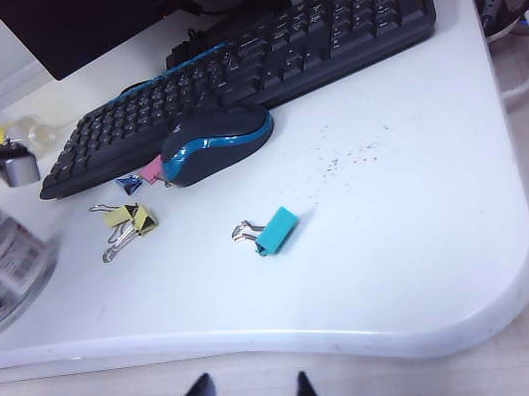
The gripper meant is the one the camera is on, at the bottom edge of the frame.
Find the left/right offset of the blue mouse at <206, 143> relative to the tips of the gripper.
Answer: 2.6 inches left to line up with the blue mouse at <206, 143>.
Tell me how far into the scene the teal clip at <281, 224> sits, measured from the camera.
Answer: Depth: 9.7 inches.
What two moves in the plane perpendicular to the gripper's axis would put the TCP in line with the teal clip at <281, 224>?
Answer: The alignment correction needed for the teal clip at <281, 224> in gripper coordinates is 0.2 inches left and 2.3 inches down.
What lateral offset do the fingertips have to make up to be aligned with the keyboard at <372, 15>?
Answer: From here, 2.3 inches right.
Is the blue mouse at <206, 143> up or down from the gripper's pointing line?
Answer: For pointing at the blue mouse at <206, 143>, the required vertical shift in gripper coordinates is down.
